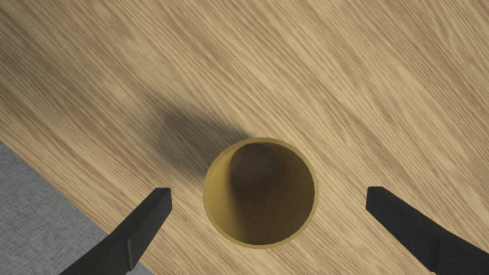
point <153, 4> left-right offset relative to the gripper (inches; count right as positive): -3.8
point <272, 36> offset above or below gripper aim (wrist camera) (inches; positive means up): +4.1
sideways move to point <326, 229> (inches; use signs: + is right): +2.9
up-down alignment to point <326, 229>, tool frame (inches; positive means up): -3.4
